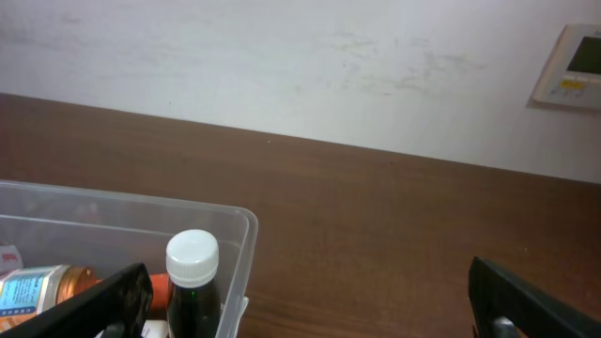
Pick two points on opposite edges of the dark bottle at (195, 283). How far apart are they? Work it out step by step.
Physical size ≈ 2.5 cm
Endpoints: (173, 284), (215, 283)
Size in the image = sqrt((215 - 173)^2 + (284 - 283)^2) = 42 px
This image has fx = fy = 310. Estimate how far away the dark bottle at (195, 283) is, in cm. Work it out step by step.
Depth = focal length * physical size / size in the image = 310 * 2.5 / 42 = 18.5 cm
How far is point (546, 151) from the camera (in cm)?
57.0
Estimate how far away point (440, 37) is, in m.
0.51
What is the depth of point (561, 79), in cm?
50.0
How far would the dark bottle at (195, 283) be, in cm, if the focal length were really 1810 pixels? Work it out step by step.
Depth = focal length * physical size / size in the image = 1810 * 2.5 / 42 = 107.7 cm
